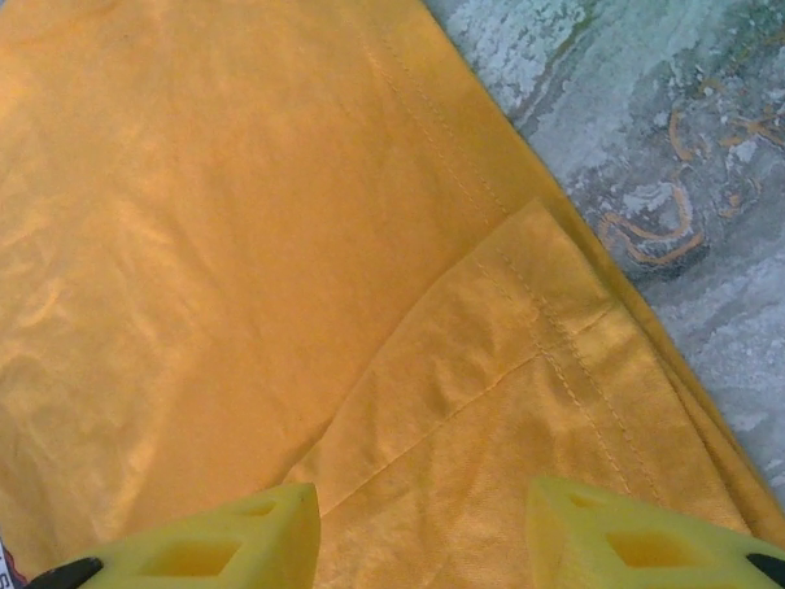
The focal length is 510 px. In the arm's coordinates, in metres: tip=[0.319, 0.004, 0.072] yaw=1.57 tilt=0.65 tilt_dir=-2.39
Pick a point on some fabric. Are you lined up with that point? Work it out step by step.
Fabric: pixel (289, 253)
Where the gripper would land, going straight down: (510, 439)
Gap right in the picture ≈ -0.077 m
Gap up in the picture ≈ 0.058 m
Picture right, in the arm's axes = (cos(yaw), sin(yaw)) = (cos(1.57), sin(1.57)) = (0.001, 1.000)
Picture up, in the arm's axes = (-sin(yaw), cos(yaw)) = (-1.000, 0.001)
Move = gap right · picture right + gap up · picture up = -0.077 · (0.001, 1.000) + 0.058 · (-1.000, 0.001) = (-0.058, -0.077) m
New position = tip + move = (0.319, 0.004) + (-0.058, -0.077) = (0.261, -0.073) m
Length of the move = √((-0.058)² + (-0.077)²) = 0.096 m
Lined up (within 0.02 m)? 0.096 ≥ 0.02, so no
